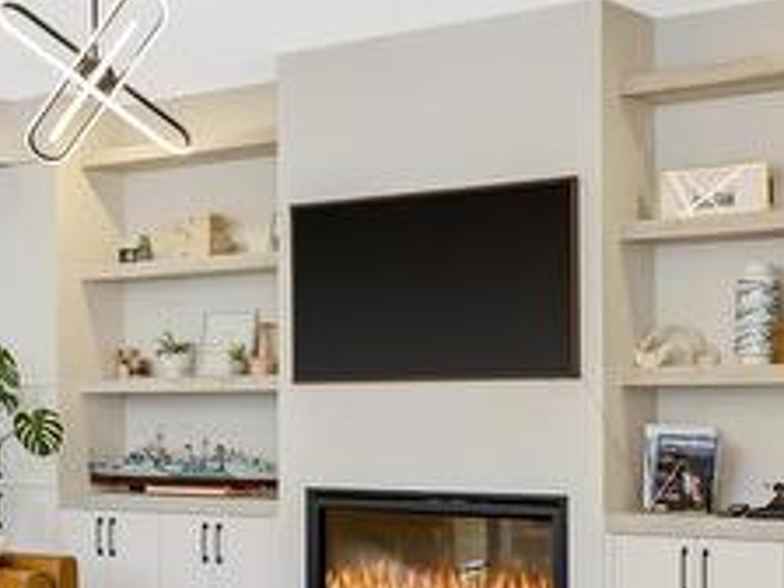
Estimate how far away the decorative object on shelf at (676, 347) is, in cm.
599.6
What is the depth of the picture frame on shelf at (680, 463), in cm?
593.4
